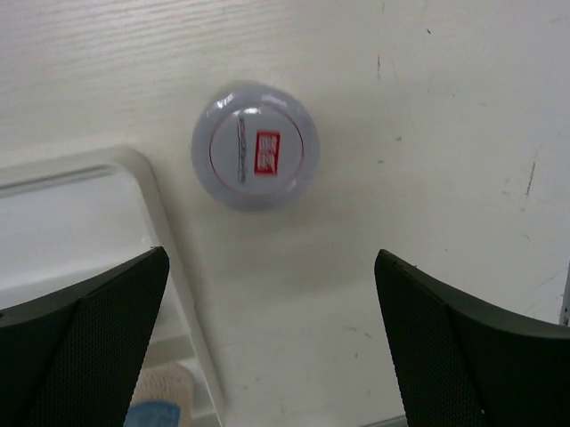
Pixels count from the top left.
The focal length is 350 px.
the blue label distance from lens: 261 mm
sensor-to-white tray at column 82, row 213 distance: 249 mm
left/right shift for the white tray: left by 140 mm
